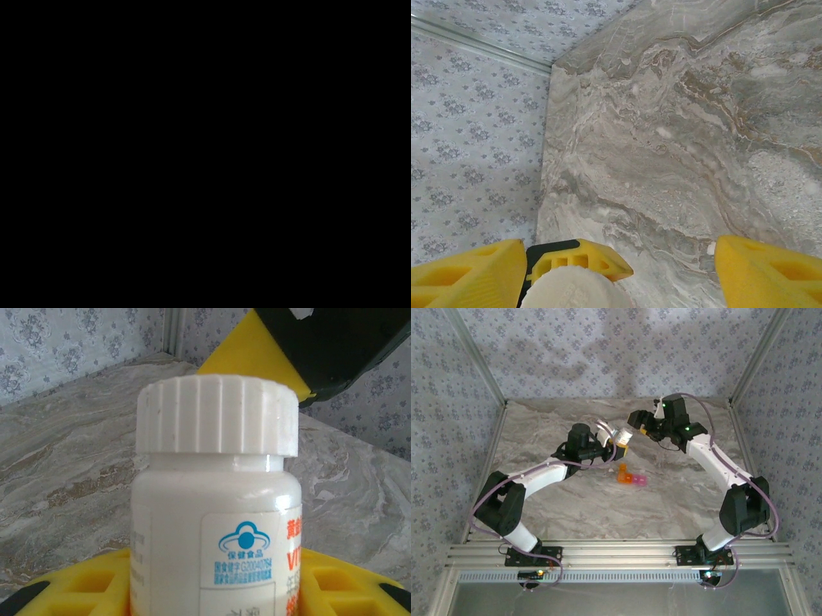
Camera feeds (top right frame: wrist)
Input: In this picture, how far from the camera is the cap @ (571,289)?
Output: Approximately 10.4 centimetres.
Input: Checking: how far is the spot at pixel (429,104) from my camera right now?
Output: Approximately 60.4 centimetres.
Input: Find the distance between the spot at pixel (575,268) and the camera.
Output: Approximately 11.0 centimetres.
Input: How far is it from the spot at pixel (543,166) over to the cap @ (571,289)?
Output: Approximately 63.3 centimetres.
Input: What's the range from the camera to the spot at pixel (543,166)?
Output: Approximately 70.8 centimetres.
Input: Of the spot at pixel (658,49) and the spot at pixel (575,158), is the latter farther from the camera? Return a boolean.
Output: True
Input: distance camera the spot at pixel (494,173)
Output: Approximately 69.3 centimetres.
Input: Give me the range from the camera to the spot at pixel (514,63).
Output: Approximately 73.6 centimetres.
